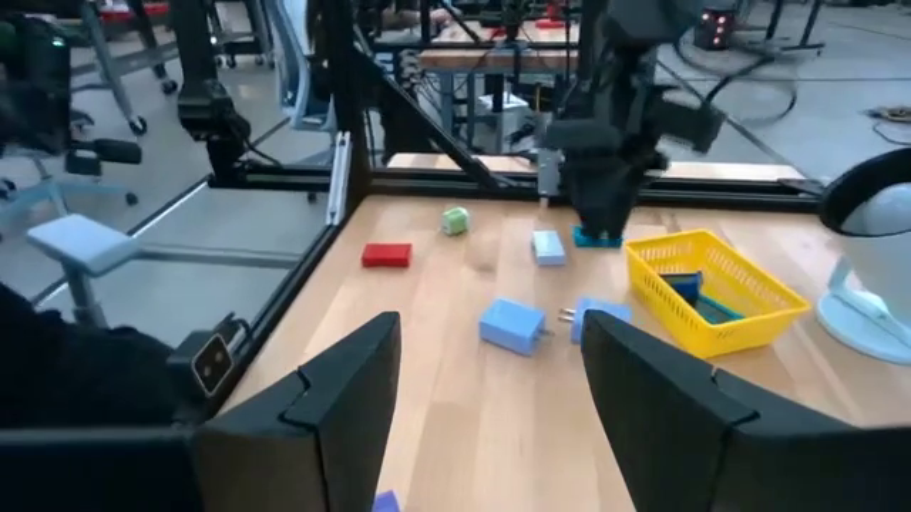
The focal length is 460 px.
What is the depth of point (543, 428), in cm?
39.1
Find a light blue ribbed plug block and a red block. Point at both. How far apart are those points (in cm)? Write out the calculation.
Light blue ribbed plug block: at (548, 251), depth ~ 59.5 cm
Red block: at (385, 255), depth ~ 59.9 cm
Gap across the image ~ 21.1 cm
Depth gap = 59.9 - 59.5 = 0.4 cm
Total distance = sqrt(gap across the image**2 + depth gap**2) = sqrt(21.1**2 + 0.4**2) = 21.1 cm
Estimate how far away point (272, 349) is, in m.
0.482
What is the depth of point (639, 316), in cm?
50.8
